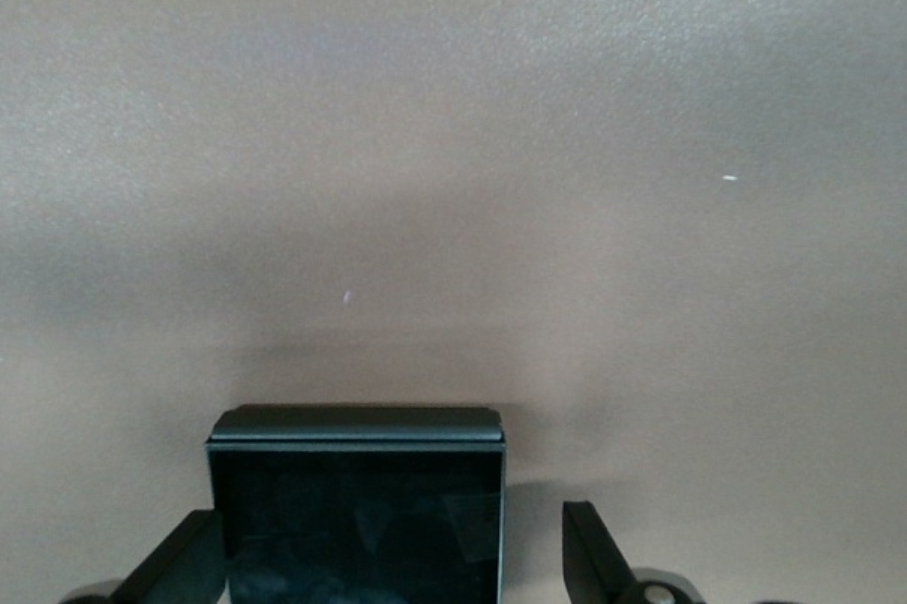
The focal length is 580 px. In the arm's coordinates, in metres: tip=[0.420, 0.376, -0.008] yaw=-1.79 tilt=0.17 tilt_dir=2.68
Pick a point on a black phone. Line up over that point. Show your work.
Black phone: pixel (360, 526)
Spot straight below the gripper: (392, 514)
Error right in the image ≈ -0.006 m
Error up in the image ≈ 0.012 m (as if seen from straight overhead; perspective puts the point's pixel below the landing spot)
Image right, in the arm's axes = (cos(yaw), sin(yaw)) = (cos(-1.79), sin(-1.79)) = (-0.217, -0.976)
Image up, in the arm's axes = (-sin(yaw), cos(yaw)) = (0.976, -0.217)
Move = error right * image right + error up * image up = -0.006 * (-0.217, -0.976) + 0.012 * (0.976, -0.217) = (0.013, 0.003) m
New position = tip + move = (0.420, 0.376) + (0.013, 0.003) = (0.433, 0.379) m
Distance to move = sqrt(0.013^2 + 0.003^2) = 0.013 m
Already lined up (within 0.02 m)? 0.013 < 0.02, so yes
